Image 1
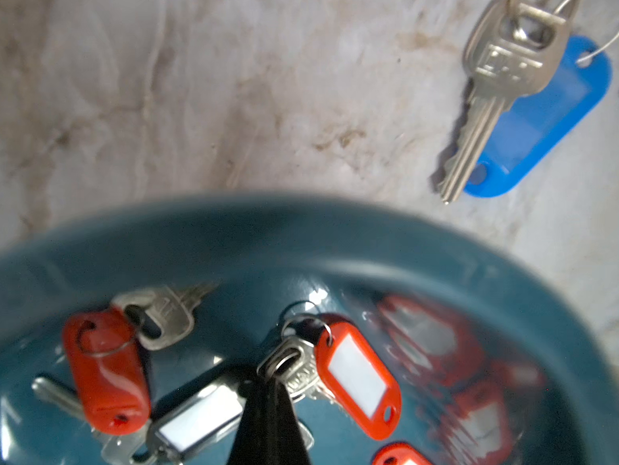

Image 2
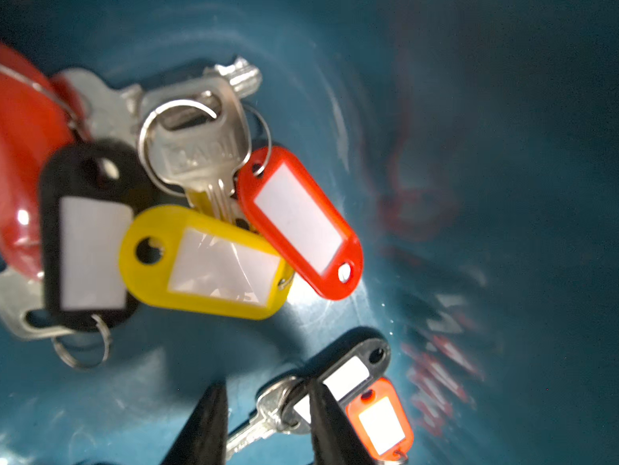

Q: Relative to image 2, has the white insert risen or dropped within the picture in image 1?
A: dropped
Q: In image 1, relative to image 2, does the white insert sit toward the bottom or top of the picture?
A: bottom
